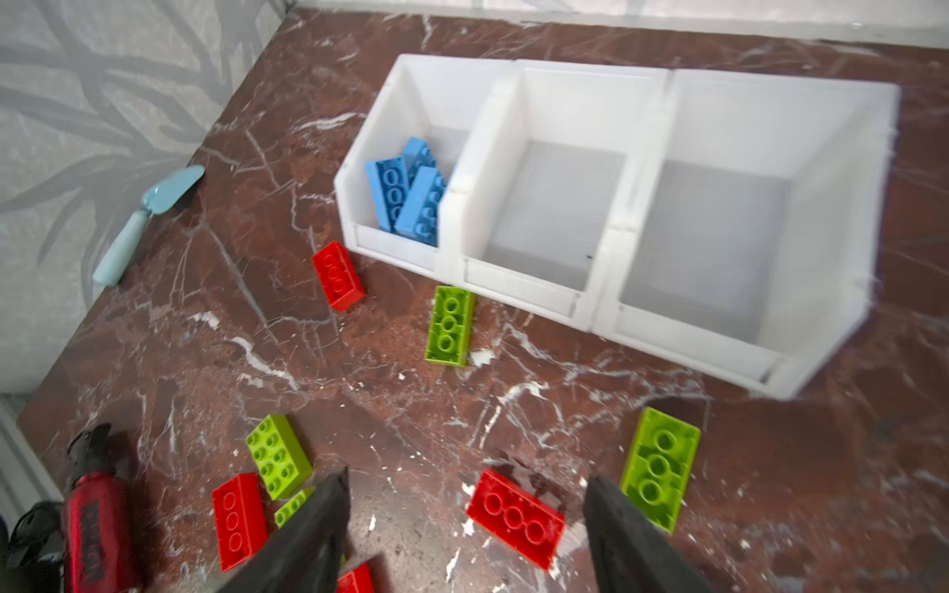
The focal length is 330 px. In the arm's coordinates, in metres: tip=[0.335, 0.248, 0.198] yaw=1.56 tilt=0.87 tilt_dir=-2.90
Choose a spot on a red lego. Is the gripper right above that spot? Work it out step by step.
Red lego: at (519, 520)
Where the gripper would land: (528, 454)
Error right in the image ≈ -0.009 m
Error up in the image ≈ -0.039 m
Image right, in the arm's axes = (cos(yaw), sin(yaw)) = (cos(1.56), sin(1.56)) = (0.011, 1.000)
Image up, in the arm's axes = (-sin(yaw), cos(yaw)) = (-1.000, 0.011)
Move = error right × image right + error up × image up = -0.009 × (0.011, 1.000) + (-0.039) × (-1.000, 0.011) = (0.039, -0.009) m
Target = tip + move = (0.335, 0.248) + (0.039, -0.009) = (0.374, 0.239) m
Distance to move = √(0.039² + (-0.009)²) = 0.040 m
Lined up (within 0.02 m)? 0.040 ≥ 0.02, so no
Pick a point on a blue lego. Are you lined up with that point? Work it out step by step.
Blue lego: at (416, 225)
Where the gripper would land: (528, 454)
Error right in the image ≈ -0.080 m
Error up in the image ≈ 0.180 m
Image right, in the arm's axes = (cos(yaw), sin(yaw)) = (cos(1.56), sin(1.56)) = (0.011, 1.000)
Image up, in the arm's axes = (-sin(yaw), cos(yaw)) = (-1.000, 0.011)
Move = error right × image right + error up × image up = -0.080 × (0.011, 1.000) + 0.180 × (-1.000, 0.011) = (-0.181, -0.078) m
Target = tip + move = (0.335, 0.248) + (-0.181, -0.078) = (0.154, 0.170) m
Distance to move = √((-0.181)² + (-0.078)²) = 0.197 m
Lined up (within 0.02 m)? 0.197 ≥ 0.02, so no
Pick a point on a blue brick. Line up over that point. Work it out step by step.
Blue brick: at (387, 171)
Where the gripper would land: (528, 454)
Error right in the image ≈ -0.102 m
Error up in the image ≈ 0.226 m
Image right, in the arm's axes = (cos(yaw), sin(yaw)) = (cos(1.56), sin(1.56)) = (0.011, 1.000)
Image up, in the arm's axes = (-sin(yaw), cos(yaw)) = (-1.000, 0.011)
Move = error right × image right + error up × image up = -0.102 × (0.011, 1.000) + 0.226 × (-1.000, 0.011) = (-0.227, -0.100) m
Target = tip + move = (0.335, 0.248) + (-0.227, -0.100) = (0.108, 0.148) m
Distance to move = √((-0.227)² + (-0.100)²) = 0.248 m
Lined up to begin with (within 0.02 m)? 0.248 ≥ 0.02, so no
